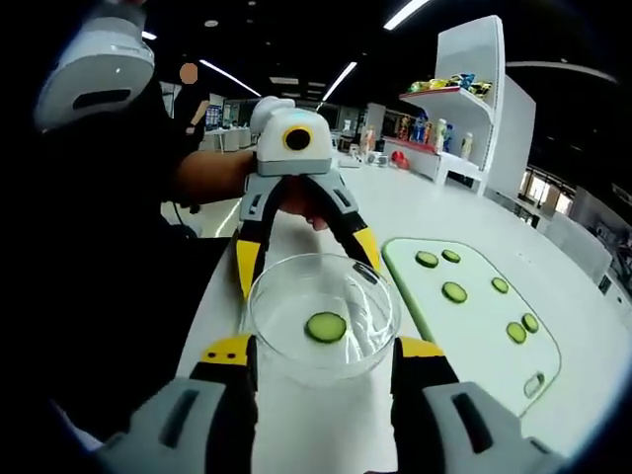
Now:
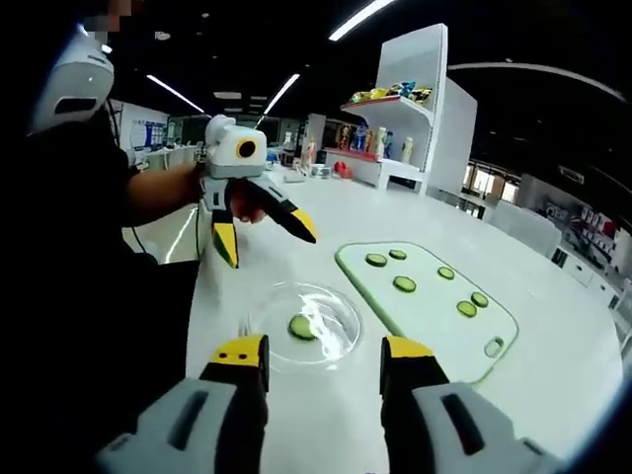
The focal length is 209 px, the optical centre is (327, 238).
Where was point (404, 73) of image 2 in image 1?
[462, 66]
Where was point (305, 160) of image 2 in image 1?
[363, 147]
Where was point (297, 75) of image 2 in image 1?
[355, 63]
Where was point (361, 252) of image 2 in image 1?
[412, 248]
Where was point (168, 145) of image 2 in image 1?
[224, 126]
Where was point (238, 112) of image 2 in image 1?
[296, 97]
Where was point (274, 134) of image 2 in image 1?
[333, 122]
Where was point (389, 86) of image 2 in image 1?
[448, 77]
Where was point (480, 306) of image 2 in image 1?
[530, 331]
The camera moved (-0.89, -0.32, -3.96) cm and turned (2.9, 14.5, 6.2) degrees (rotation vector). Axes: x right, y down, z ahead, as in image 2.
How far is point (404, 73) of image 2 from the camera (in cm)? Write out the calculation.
Match in image 1: (462, 66)
Lens distortion: too large to triangulate
Depth ≈ 113.4 cm
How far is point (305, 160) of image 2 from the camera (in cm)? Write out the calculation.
Match in image 1: (363, 147)
Lens distortion: too large to triangulate
Depth ≈ 135.3 cm
